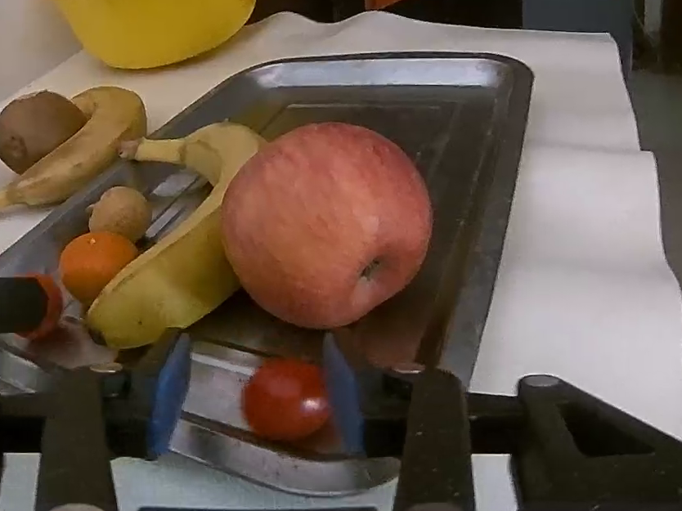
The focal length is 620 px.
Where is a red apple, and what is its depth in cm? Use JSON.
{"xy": [329, 213], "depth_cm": 17.4}
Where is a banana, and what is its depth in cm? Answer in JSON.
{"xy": [183, 276], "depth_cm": 21.1}
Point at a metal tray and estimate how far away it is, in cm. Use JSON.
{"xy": [455, 110], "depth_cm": 33.1}
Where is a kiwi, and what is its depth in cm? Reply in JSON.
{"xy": [33, 125], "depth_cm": 33.7}
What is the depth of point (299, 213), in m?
0.176
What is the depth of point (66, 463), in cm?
6.6
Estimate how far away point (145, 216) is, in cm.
26.9
